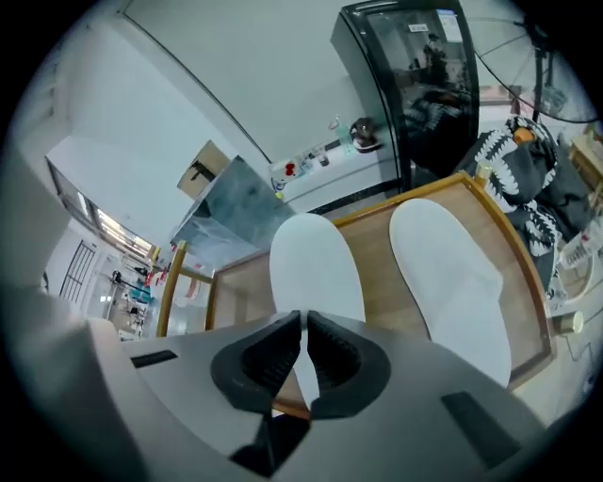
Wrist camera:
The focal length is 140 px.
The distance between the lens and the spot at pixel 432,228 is 0.155 m.
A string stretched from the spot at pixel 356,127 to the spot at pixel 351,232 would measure 0.940 m.
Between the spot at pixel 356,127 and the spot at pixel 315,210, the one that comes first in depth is the spot at pixel 356,127.
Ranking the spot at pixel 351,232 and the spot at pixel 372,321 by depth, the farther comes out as the spot at pixel 351,232.
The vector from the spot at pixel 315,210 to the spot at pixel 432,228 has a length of 1.118 m.
